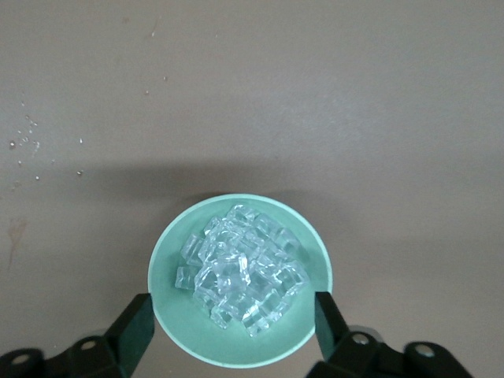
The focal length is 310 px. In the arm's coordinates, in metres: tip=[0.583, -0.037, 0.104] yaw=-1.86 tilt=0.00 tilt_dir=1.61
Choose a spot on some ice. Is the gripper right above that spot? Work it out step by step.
Ice: pixel (240, 268)
Spot straight below the gripper: (239, 251)
Gap right in the picture ≈ 0.000 m
Gap up in the picture ≈ -0.015 m
Picture right, in the arm's axes = (cos(yaw), sin(yaw)) = (cos(-1.86), sin(-1.86)) = (-0.285, -0.958)
Picture up, in the arm's axes = (-sin(yaw), cos(yaw)) = (0.958, -0.285)
Move = gap right × picture right + gap up × picture up = 0.000 × (-0.285, -0.958) + (-0.015) × (0.958, -0.285) = (-0.014, 0.004) m
New position = tip + move = (0.583, -0.037) + (-0.014, 0.004) = (0.569, -0.033) m
Length of the move = √((-0.014)² + 0.004²) = 0.015 m
Lined up (within 0.02 m)? 0.015 < 0.02, so yes
